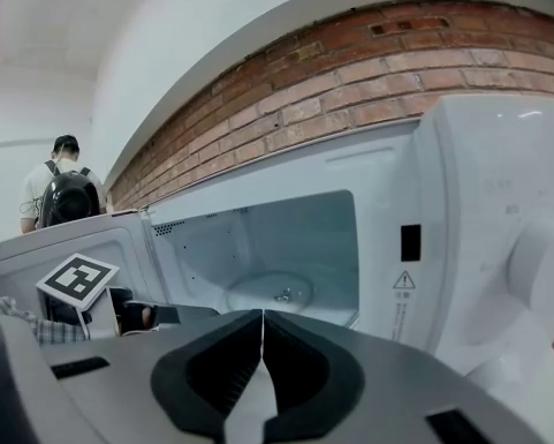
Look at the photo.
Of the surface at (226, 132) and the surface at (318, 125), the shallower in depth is the surface at (318, 125).
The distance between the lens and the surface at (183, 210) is 17.7 centimetres.
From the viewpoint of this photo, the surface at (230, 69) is 47.4 centimetres away.
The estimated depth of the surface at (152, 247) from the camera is 23.4 centimetres.
